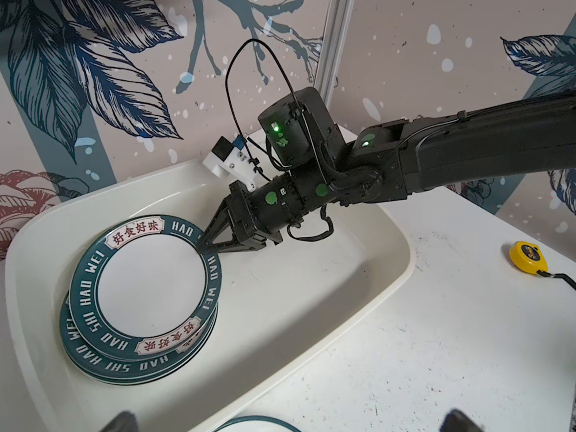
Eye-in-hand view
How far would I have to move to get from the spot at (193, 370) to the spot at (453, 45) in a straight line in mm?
706
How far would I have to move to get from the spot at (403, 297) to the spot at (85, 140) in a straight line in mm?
528
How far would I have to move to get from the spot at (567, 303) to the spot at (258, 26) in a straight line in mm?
722
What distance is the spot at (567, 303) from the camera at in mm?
557
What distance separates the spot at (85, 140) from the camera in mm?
494
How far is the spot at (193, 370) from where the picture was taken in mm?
391
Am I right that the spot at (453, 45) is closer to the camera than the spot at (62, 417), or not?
no
